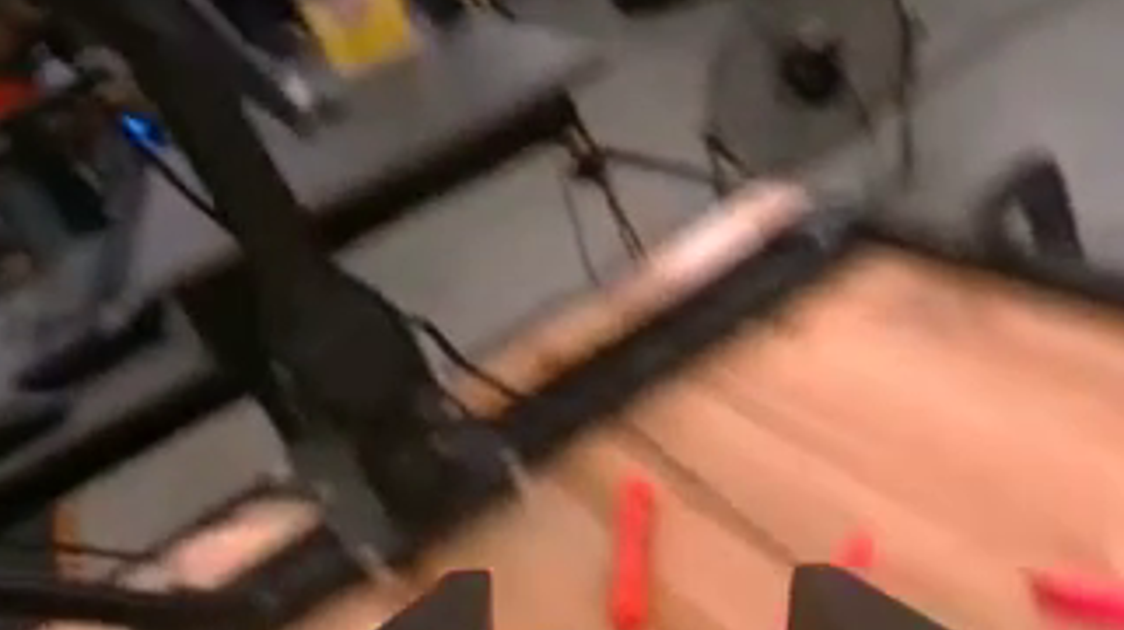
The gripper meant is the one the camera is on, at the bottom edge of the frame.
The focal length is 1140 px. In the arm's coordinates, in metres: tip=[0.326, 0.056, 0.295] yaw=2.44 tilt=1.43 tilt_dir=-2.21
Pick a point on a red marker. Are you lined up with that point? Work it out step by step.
Red marker: at (1122, 607)
Spot straight below the gripper: below the image
Error right in the image ≈ 0.119 m
Error up in the image ≈ 0.280 m
Image right, in the arm's axes = (cos(yaw), sin(yaw)) = (cos(2.44), sin(2.44)) = (-0.764, 0.645)
Image up, in the arm's axes = (-sin(yaw), cos(yaw)) = (-0.645, -0.764)
Move = error right · image right + error up · image up = 0.119 · (-0.764, 0.645) + 0.280 · (-0.645, -0.764) = (-0.272, -0.137) m
Target = tip + move = (0.326, 0.056) + (-0.272, -0.137) = (0.054, -0.081) m
Distance to move = √((-0.272)² + (-0.137)²) = 0.305 m
Lined up (within 0.02 m)? 0.305 ≥ 0.02, so no
